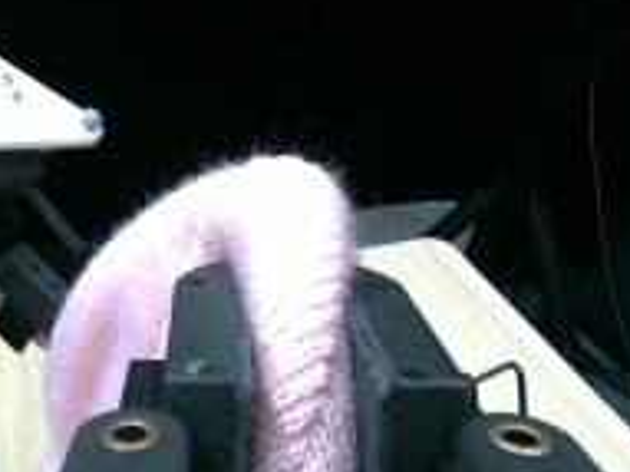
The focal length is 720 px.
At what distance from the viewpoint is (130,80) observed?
1143mm

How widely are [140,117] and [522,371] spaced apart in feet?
2.707

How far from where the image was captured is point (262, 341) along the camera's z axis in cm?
8.9

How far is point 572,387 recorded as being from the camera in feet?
1.968

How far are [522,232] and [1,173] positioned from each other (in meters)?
1.504

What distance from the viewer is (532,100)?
149.3 centimetres

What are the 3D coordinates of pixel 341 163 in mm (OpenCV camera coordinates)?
(46, -142, 1446)

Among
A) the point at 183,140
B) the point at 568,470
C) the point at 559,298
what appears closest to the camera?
the point at 568,470

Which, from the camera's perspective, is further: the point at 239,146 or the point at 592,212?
the point at 592,212

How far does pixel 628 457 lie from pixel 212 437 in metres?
0.550

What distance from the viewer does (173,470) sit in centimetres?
6.2

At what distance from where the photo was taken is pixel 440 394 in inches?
3.02

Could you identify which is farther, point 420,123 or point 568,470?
point 420,123

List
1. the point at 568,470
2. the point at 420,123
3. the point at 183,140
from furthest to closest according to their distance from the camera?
the point at 420,123 → the point at 183,140 → the point at 568,470

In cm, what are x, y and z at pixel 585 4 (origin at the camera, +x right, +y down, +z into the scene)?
(46.5, -40.3, 135.2)

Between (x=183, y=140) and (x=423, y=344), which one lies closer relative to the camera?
(x=423, y=344)

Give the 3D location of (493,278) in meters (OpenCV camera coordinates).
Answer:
(0.394, 0.099, 1.692)

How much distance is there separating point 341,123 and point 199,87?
1.000ft

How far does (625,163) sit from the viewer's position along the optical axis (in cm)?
148.9

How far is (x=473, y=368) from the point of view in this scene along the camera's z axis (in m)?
0.599

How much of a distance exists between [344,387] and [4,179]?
0.626 ft

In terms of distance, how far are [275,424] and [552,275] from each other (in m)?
1.602

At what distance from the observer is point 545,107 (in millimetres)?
1465
